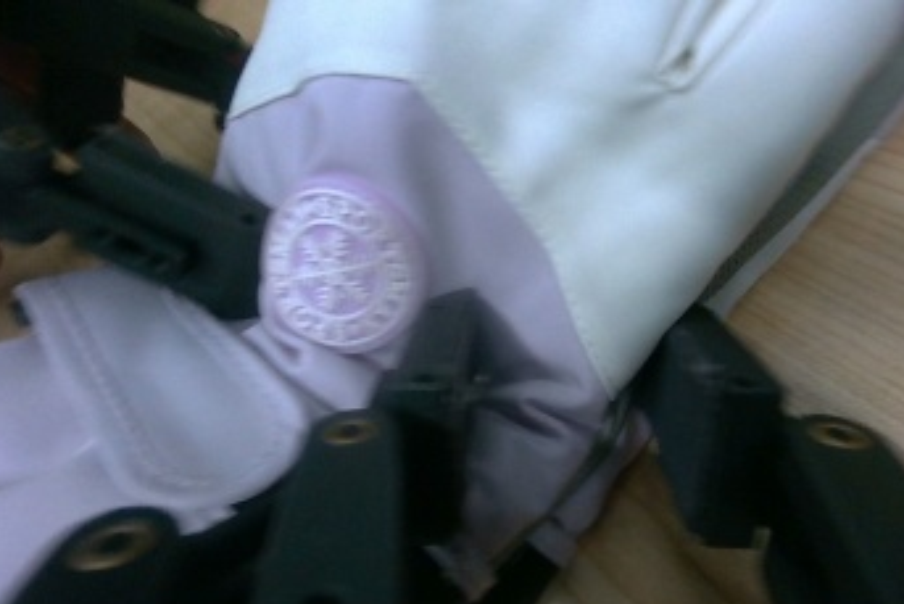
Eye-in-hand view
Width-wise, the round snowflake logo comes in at 2.6 centimetres.
